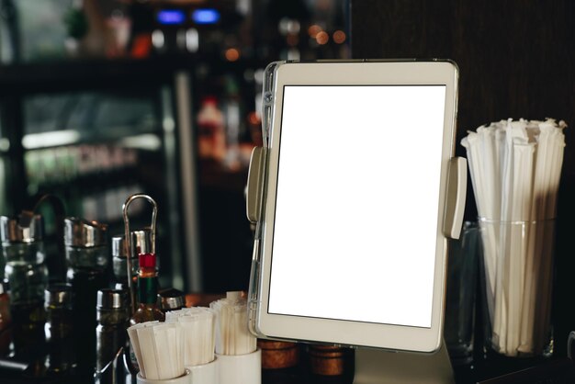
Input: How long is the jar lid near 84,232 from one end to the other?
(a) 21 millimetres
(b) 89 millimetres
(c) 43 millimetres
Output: (c) 43 millimetres
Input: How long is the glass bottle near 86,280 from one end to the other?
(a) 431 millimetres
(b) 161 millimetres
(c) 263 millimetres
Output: (b) 161 millimetres
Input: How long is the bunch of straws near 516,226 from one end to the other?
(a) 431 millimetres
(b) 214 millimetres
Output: (b) 214 millimetres
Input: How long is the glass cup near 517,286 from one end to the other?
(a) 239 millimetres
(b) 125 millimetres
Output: (b) 125 millimetres
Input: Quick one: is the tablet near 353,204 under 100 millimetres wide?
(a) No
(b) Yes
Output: (a) No
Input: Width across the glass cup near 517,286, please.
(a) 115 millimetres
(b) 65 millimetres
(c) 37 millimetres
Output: (b) 65 millimetres
